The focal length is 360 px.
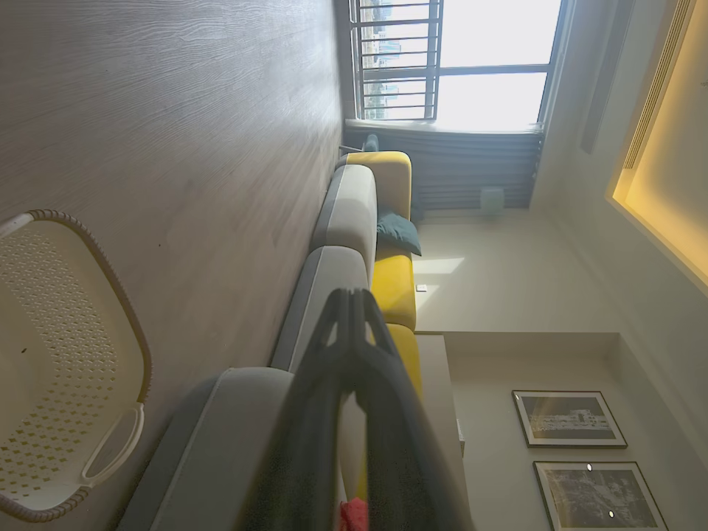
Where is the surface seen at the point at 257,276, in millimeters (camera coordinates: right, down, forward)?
(-357, 42, 1328)

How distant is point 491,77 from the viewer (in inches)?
135.54

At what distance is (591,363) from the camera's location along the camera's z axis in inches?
104.71

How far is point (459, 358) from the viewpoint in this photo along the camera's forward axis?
9.040 feet

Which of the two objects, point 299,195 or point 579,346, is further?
point 579,346

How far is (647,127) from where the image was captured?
2.910 meters

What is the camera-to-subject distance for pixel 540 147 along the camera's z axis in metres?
3.644

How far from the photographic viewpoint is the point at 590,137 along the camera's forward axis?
3422 millimetres

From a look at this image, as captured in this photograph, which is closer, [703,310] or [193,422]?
[193,422]

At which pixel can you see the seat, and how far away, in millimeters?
(217, 435), 690 millimeters

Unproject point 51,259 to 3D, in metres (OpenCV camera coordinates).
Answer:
(-0.360, -0.007, 0.425)

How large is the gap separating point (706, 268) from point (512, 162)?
1.910m

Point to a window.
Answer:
[481,66]

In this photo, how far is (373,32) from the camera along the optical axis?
331.2cm

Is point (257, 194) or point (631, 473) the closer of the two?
point (257, 194)

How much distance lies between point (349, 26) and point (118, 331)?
3.558 m

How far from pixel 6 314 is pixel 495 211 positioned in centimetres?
396.4

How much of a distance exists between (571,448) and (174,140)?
103.34 inches

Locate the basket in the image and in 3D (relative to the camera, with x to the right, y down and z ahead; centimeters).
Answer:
[127, 317], at (-30.2, 7.0, 48.4)

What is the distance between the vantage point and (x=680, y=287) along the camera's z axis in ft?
7.730
